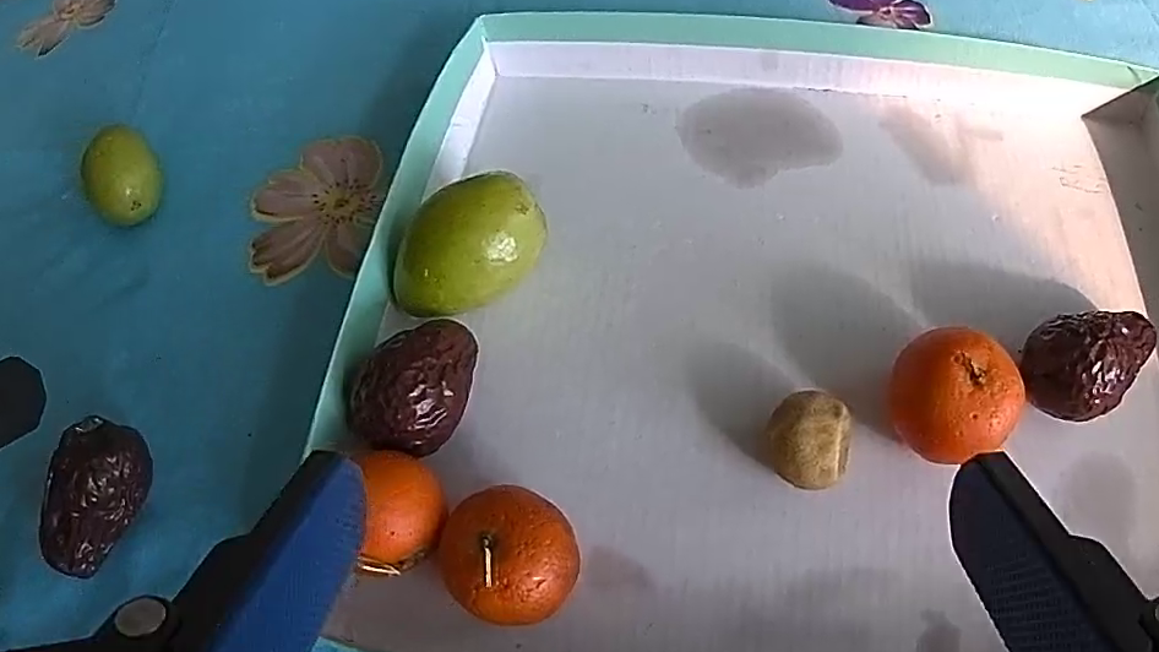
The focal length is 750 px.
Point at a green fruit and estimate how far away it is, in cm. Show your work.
Position in the image: (475, 234)
Endpoints: (394, 281), (539, 208)
Apparent size = √((539 - 394)² + (281 - 208)²) = 162 px
True size ≈ 5.1 cm
Depth = focal length · true size / apparent size = 750 · 5.1 / 162 = 23.6 cm
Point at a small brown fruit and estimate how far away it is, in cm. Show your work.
Position in the image: (810, 434)
Endpoints: (808, 390), (808, 489)
Apparent size = 489 - 390 = 99 px
True size ≈ 2.7 cm
Depth = focal length · true size / apparent size = 750 · 2.7 / 99 = 20.5 cm
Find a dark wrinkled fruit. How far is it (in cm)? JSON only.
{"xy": [94, 483], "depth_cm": 17.7}
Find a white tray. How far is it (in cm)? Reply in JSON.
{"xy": [768, 201], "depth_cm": 26.2}
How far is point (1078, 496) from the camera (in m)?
0.194
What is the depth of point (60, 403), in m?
0.220
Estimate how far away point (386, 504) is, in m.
0.173
